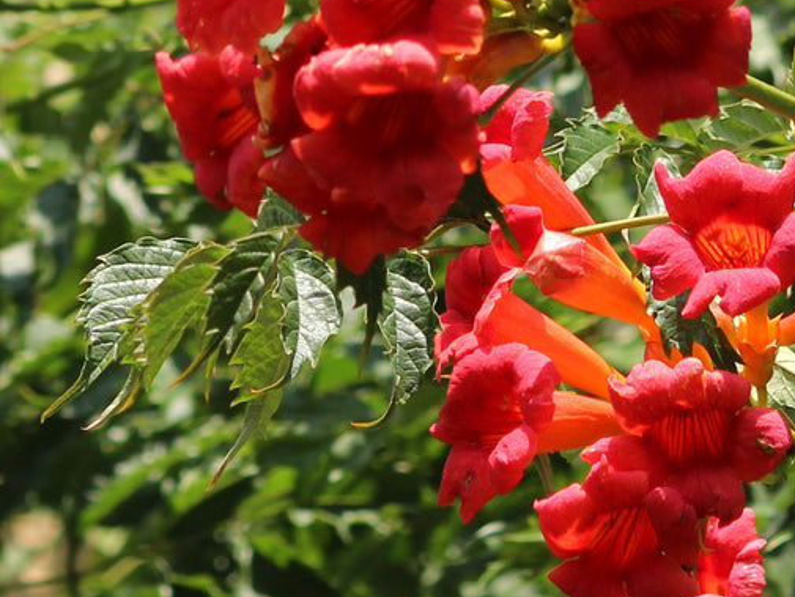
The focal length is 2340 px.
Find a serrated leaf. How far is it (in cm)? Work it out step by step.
Position in the image: (118, 303)
Edges: (46, 418), (156, 238)
Span in pixels = √((156 - 46)² + (418 - 238)²) = 211 px
Physical span ≈ 4.8 cm
Depth = focal length · physical span / span in pixels = 2340 · 4.8 / 211 = 53.2 cm
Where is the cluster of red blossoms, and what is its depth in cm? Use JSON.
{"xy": [628, 537], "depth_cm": 50.3}
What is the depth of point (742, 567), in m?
0.514
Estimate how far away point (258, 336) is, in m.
0.520
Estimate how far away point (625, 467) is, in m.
0.498
